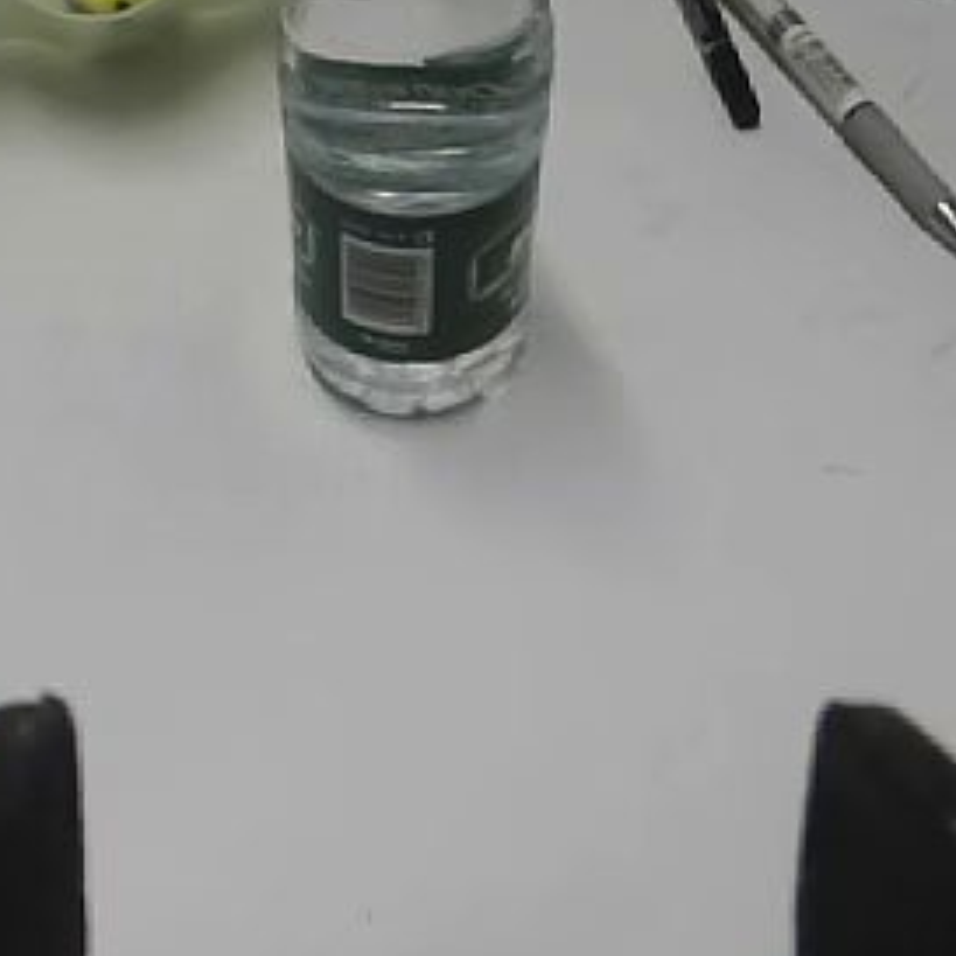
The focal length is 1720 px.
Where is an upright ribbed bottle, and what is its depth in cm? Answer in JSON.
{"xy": [411, 113], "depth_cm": 34.7}
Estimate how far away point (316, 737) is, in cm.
37.2
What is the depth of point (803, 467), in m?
0.42
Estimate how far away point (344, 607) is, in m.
0.39
